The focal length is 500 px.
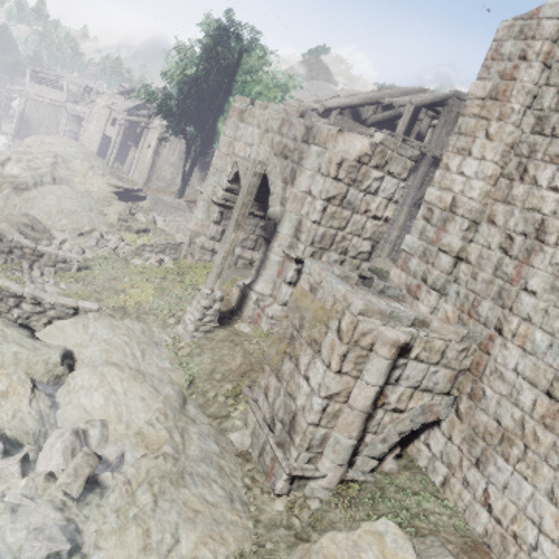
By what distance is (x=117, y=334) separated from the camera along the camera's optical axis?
39.8ft

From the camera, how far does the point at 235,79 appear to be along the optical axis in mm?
33864

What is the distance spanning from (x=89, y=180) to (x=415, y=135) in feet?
69.1

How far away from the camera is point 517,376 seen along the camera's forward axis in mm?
8293

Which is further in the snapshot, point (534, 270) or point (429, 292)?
point (429, 292)

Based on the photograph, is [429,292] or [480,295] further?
[429,292]

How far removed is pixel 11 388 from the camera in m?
9.30

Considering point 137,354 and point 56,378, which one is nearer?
point 56,378

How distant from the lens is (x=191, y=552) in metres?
7.22

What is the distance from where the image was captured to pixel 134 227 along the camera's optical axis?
21146 mm

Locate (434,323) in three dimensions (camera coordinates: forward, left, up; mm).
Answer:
(8636, -2600, -738)

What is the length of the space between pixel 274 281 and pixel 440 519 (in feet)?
24.7

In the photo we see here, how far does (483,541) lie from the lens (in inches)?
319

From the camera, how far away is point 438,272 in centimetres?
969

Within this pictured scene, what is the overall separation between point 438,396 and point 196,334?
6362mm

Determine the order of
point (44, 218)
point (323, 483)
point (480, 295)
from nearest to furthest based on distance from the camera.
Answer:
1. point (323, 483)
2. point (480, 295)
3. point (44, 218)

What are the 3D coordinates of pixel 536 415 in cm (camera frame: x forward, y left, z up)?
(793, -391, -207)

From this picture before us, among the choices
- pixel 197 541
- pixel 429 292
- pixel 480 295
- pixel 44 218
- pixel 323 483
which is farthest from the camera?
pixel 44 218

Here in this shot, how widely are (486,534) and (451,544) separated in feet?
1.91

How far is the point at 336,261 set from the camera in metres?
14.2

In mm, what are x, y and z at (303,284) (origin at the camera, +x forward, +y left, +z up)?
(9394, -432, -89)

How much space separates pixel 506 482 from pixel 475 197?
4.80 meters

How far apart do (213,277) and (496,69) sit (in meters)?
7.72
